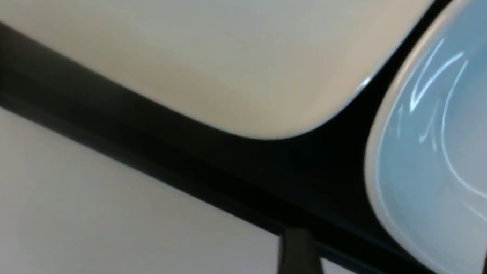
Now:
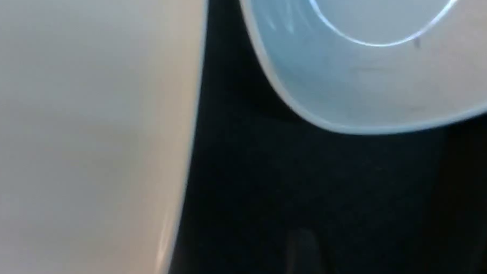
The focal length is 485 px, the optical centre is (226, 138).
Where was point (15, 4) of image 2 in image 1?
out of view
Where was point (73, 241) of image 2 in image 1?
out of view
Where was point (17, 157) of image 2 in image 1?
out of view
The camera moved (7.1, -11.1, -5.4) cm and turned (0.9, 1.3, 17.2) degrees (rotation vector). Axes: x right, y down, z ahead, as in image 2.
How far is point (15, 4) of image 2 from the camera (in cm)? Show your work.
Same point in image 1: out of view, so can't triangulate
Estimated depth ≈ 19.5 cm
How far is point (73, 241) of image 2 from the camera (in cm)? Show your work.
Same point in image 1: out of view, so can't triangulate
Estimated depth ≈ 22.4 cm
